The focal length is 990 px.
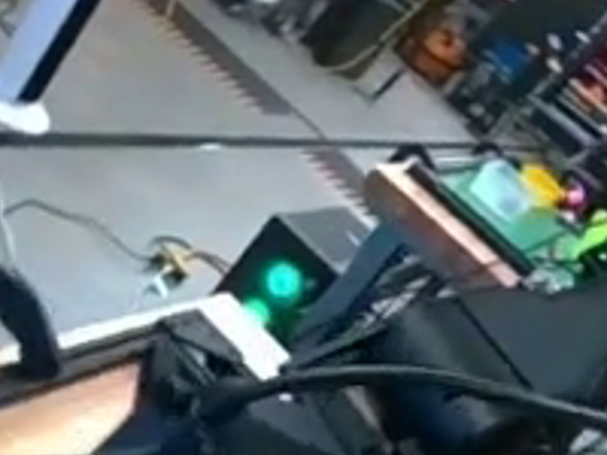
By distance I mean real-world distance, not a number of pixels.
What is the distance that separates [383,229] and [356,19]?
3646mm

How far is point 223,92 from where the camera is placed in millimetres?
4574

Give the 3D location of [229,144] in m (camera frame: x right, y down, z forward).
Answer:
(-0.311, -0.334, 4.109)

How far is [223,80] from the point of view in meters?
4.748

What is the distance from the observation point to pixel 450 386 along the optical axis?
0.342 metres

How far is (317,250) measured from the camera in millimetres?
2309

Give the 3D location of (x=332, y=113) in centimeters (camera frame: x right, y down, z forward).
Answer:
(14.1, -57.1, 515.6)

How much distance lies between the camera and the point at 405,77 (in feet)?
17.330

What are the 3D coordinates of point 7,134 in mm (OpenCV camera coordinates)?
(-885, -271, 2952)

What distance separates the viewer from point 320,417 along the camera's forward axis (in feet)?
1.126

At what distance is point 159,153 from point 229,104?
1.033 meters

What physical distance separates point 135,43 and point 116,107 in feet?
2.577

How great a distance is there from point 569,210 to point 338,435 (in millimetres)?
2053

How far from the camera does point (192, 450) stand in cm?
31.2

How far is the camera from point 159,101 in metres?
3.968

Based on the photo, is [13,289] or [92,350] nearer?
[13,289]

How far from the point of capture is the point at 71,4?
2.857 meters

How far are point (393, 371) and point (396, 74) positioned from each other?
5.051 metres

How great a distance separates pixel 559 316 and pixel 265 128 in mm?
4231
